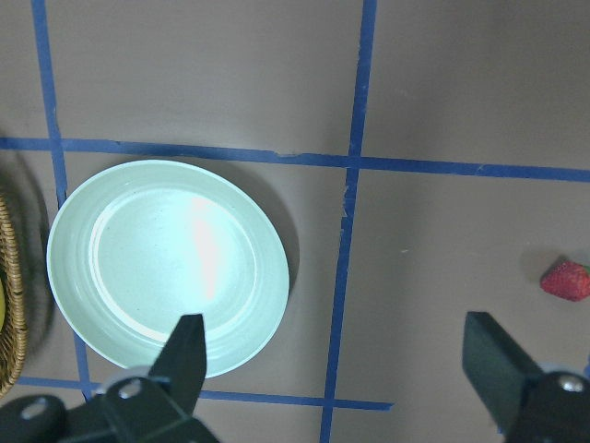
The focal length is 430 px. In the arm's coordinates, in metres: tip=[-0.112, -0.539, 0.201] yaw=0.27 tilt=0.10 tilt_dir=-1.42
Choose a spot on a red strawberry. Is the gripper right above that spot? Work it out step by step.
Red strawberry: pixel (566, 281)
Going straight down, the gripper lands at: (324, 194)
Gap right in the image ≈ 0.193 m
Gap up in the image ≈ -0.068 m
Image right, in the arm's axes = (cos(yaw), sin(yaw)) = (cos(0.27), sin(0.27)) = (0.964, 0.267)
Image up, in the arm's axes = (-sin(yaw), cos(yaw)) = (-0.267, 0.964)
Move = gap right × image right + gap up × image up = 0.193 × (0.964, 0.267) + (-0.068) × (-0.267, 0.964) = (0.204, -0.014) m
New position = tip + move = (-0.112, -0.539) + (0.204, -0.014) = (0.092, -0.553) m
Length of the move = √(0.204² + (-0.014)²) = 0.204 m
Lined up (within 0.02 m)? 0.204 ≥ 0.02, so no
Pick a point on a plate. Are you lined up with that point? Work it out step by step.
Plate: pixel (157, 242)
Going straight down, the gripper lands at: (324, 194)
Gap right in the image ≈ -0.140 m
Gap up in the image ≈ -0.038 m
Image right, in the arm's axes = (cos(yaw), sin(yaw)) = (cos(0.27), sin(0.27)) = (0.964, 0.267)
Image up, in the arm's axes = (-sin(yaw), cos(yaw)) = (-0.267, 0.964)
Move = gap right × image right + gap up × image up = -0.140 × (0.964, 0.267) + (-0.038) × (-0.267, 0.964) = (-0.125, -0.074) m
New position = tip + move = (-0.112, -0.539) + (-0.125, -0.074) = (-0.237, -0.613) m
Length of the move = √((-0.125)² + (-0.074)²) = 0.145 m
Lined up (within 0.02 m)? 0.145 ≥ 0.02, so no
